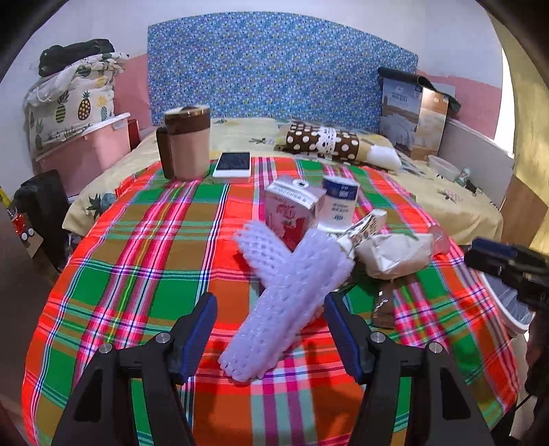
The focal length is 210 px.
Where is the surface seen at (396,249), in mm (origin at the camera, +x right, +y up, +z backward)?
(119, -9, -180)

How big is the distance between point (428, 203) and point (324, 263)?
2.294ft

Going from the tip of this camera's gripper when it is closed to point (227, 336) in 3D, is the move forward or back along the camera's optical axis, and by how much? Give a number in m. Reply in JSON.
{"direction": "forward", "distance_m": 0.026}

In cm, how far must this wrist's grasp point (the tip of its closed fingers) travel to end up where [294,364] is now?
6.2

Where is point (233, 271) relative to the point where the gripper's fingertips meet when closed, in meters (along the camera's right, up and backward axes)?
(-0.039, 0.004, -0.079)

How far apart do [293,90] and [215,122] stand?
0.548 m

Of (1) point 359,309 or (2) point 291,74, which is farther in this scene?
(2) point 291,74

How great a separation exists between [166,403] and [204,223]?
238 mm

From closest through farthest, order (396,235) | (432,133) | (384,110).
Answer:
(396,235) < (432,133) < (384,110)

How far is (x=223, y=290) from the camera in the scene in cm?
19.2

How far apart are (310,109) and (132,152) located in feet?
3.658

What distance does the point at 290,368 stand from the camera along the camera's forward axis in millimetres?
138

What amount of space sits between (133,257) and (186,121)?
23.3cm

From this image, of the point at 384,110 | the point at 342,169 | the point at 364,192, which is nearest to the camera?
the point at 364,192

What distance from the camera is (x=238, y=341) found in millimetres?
123

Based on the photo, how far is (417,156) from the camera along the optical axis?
1034mm

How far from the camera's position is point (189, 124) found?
0.294 metres

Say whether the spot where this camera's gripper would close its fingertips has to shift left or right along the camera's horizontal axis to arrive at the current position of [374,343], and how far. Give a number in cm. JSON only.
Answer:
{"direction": "right", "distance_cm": 4.1}

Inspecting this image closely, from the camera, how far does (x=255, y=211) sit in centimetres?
29.0

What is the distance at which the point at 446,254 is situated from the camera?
24.9 centimetres

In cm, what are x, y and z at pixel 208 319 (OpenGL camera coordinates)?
(-3.3, -4.1, -10.1)

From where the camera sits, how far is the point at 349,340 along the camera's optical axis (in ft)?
0.253

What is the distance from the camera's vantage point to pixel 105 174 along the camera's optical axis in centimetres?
54.4

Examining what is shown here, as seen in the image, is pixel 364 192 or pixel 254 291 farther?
pixel 364 192

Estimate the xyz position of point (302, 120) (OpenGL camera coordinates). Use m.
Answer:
(0.205, 0.812, -1.258)

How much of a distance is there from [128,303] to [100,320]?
3.7 cm
